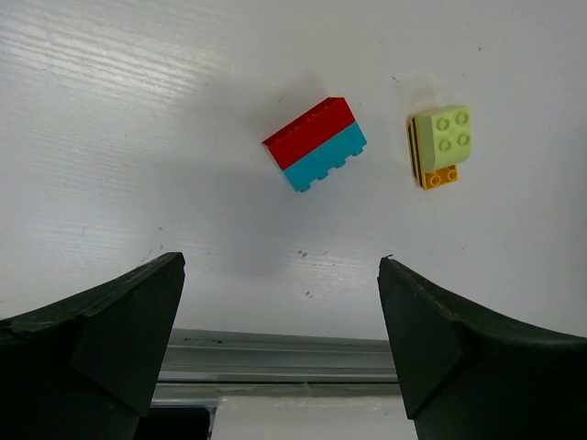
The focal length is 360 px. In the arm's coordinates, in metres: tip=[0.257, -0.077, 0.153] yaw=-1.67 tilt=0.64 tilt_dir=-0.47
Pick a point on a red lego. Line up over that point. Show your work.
Red lego: at (331, 116)
Where the gripper would land: (239, 193)
Gap right in the picture ~ 0.062 m
Gap up in the picture ~ 0.058 m
Picture right, in the arm's axes = (cos(yaw), sin(yaw)) = (cos(-1.67), sin(-1.67)) = (-0.099, -0.995)
Picture up, in the arm's axes = (-sin(yaw), cos(yaw)) = (0.995, -0.099)
Move = gap right * picture right + gap up * picture up = 0.062 * (-0.099, -0.995) + 0.058 * (0.995, -0.099) = (0.052, -0.067) m
Target = tip + move = (0.257, -0.077) + (0.052, -0.067) = (0.309, -0.144) m
Length of the move = sqrt(0.052**2 + (-0.067)**2) = 0.085 m
Lined up before moving (within 0.02 m)? 0.085 >= 0.02, so no
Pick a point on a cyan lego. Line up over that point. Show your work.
Cyan lego: at (331, 155)
Where the gripper would land: (239, 193)
Gap right in the picture ~ 0.062 m
Gap up in the picture ~ 0.031 m
Picture right, in the arm's axes = (cos(yaw), sin(yaw)) = (cos(-1.67), sin(-1.67)) = (-0.099, -0.995)
Picture up, in the arm's axes = (-sin(yaw), cos(yaw)) = (0.995, -0.099)
Move = gap right * picture right + gap up * picture up = 0.062 * (-0.099, -0.995) + 0.031 * (0.995, -0.099) = (0.025, -0.065) m
Target = tip + move = (0.257, -0.077) + (0.025, -0.065) = (0.282, -0.142) m
Length of the move = sqrt(0.025**2 + (-0.065)**2) = 0.070 m
Lined up before moving (within 0.02 m)? 0.070 >= 0.02, so no
